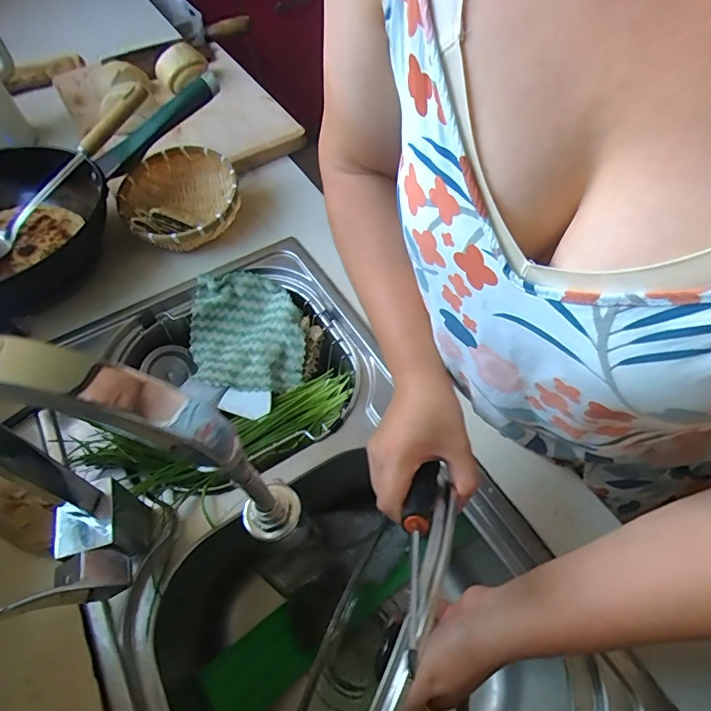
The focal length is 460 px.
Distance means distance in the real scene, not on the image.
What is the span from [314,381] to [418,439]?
1.077 feet

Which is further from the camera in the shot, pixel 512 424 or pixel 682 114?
pixel 512 424

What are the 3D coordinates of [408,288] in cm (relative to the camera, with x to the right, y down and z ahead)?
(4.3, -5.4, 37.6)

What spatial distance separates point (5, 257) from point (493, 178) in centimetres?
69.9

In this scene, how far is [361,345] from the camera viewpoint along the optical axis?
0.606 meters

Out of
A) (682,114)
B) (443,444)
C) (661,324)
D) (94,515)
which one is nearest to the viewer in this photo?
(682,114)

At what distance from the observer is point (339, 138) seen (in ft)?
1.202

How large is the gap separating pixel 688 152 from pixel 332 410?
0.489 m

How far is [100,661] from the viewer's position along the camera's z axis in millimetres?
423

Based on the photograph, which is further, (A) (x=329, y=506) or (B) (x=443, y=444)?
(A) (x=329, y=506)

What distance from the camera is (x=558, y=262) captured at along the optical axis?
233 millimetres

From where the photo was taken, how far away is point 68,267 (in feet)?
2.010

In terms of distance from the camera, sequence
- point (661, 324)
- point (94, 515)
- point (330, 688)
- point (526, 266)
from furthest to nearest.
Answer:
point (330, 688) > point (94, 515) > point (526, 266) > point (661, 324)

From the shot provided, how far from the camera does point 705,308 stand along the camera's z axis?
0.607ft

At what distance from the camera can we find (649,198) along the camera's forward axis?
19.5 centimetres

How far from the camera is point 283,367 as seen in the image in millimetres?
650

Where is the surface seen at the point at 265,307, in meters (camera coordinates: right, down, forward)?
(-0.130, -0.070, 0.669)

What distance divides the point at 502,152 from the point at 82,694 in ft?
1.743

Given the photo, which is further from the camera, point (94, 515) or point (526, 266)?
point (94, 515)

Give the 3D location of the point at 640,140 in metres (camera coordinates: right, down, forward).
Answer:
(0.117, -0.088, 0.190)

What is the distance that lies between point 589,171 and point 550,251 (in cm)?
4.5

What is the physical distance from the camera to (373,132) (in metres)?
0.331

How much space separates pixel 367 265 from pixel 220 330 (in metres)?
0.339
